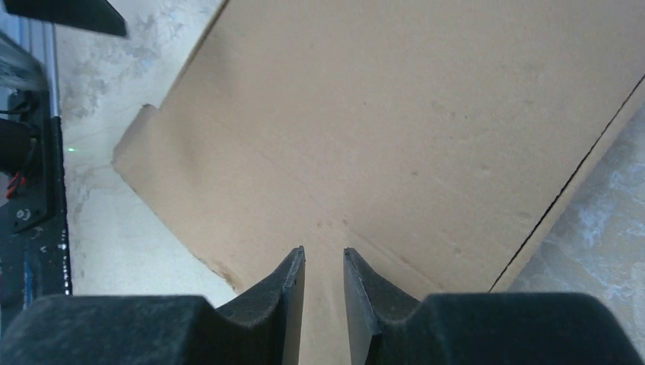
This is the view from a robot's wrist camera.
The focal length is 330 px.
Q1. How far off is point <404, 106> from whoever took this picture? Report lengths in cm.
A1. 18.3 centimeters

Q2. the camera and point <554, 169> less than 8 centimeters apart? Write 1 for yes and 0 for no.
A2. 0

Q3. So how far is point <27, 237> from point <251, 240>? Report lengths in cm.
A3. 36.4 centimeters

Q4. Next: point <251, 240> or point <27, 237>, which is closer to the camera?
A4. point <251, 240>

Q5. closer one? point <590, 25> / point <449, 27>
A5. point <590, 25>

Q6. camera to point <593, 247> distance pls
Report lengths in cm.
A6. 18.9 centimeters

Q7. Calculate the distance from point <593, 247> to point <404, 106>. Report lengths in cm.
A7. 13.7 centimeters

